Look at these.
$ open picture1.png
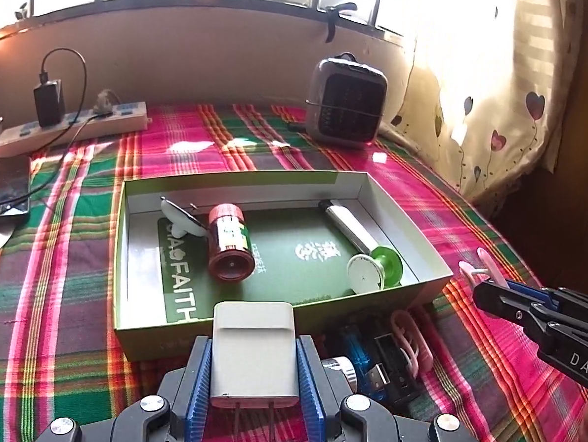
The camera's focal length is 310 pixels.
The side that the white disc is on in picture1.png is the left.
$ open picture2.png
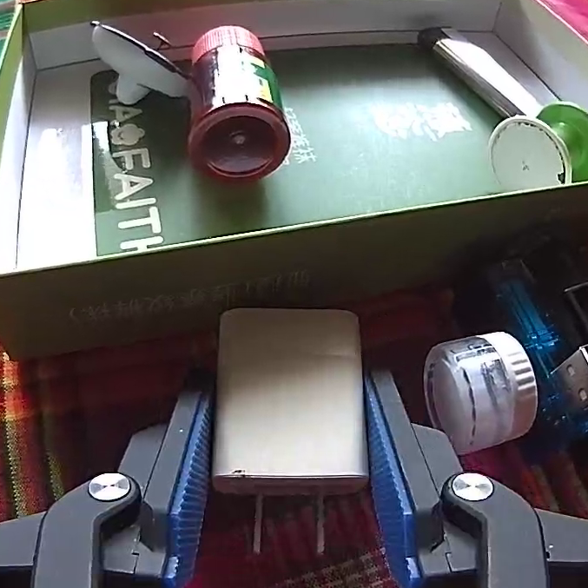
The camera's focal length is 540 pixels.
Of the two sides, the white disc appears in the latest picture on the right.
